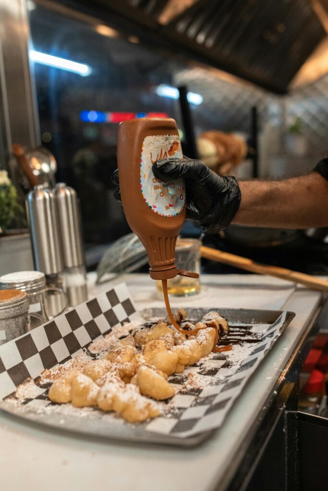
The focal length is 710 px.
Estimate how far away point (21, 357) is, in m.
0.818
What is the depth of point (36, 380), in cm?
80.9
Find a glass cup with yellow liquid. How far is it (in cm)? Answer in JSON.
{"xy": [187, 264], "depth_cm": 122.6}
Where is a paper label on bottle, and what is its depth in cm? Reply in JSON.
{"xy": [155, 186], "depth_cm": 84.0}
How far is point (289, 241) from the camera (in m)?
1.294
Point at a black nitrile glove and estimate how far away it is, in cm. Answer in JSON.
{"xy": [202, 192], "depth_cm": 93.1}
